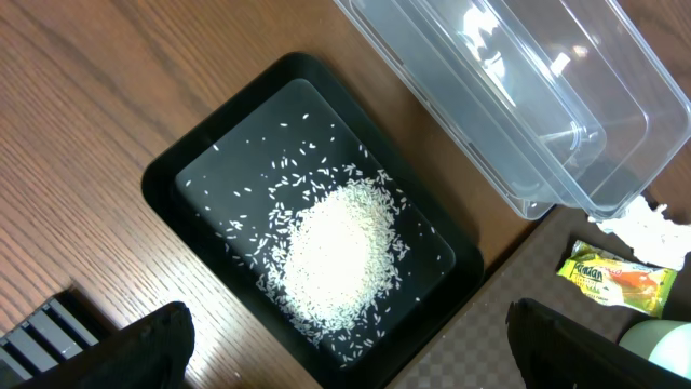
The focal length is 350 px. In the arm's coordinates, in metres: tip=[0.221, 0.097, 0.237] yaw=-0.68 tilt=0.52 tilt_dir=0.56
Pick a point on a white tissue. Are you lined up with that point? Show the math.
White tissue: pixel (659, 239)
Where the gripper would land: (300, 238)
Gap right in the image ≈ 0.392 m
Gap up in the image ≈ -0.003 m
Image right, in the arm's axes = (cos(yaw), sin(yaw)) = (cos(-0.68), sin(-0.68)) = (0.778, -0.629)
Image up, in the arm's axes = (-sin(yaw), cos(yaw)) = (0.629, 0.778)
Move = gap right × image right + gap up × image up = 0.392 × (0.778, -0.629) + (-0.003) × (0.629, 0.778) = (0.303, -0.249) m
Target = tip + move = (0.221, 0.097) + (0.303, -0.249) = (0.524, -0.152) m
Distance to move = √(0.303² + (-0.249)²) = 0.392 m
Lined up (within 0.02 m)? 0.392 ≥ 0.02, so no
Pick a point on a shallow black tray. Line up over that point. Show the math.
Shallow black tray: pixel (443, 281)
Where the gripper would land: (300, 238)
Gap right in the image ≈ 0.145 m
Gap up in the image ≈ -0.045 m
Image right, in the arm's axes = (cos(yaw), sin(yaw)) = (cos(-0.68), sin(-0.68)) = (0.778, -0.629)
Image up, in the arm's axes = (-sin(yaw), cos(yaw)) = (0.629, 0.778)
Move = gap right × image right + gap up × image up = 0.145 × (0.778, -0.629) + (-0.045) × (0.629, 0.778) = (0.085, -0.126) m
Target = tip + move = (0.221, 0.097) + (0.085, -0.126) = (0.306, -0.029) m
Distance to move = √(0.085² + (-0.126)²) = 0.152 m
Lined up before moving (within 0.02 m)? 0.152 ≥ 0.02, so no
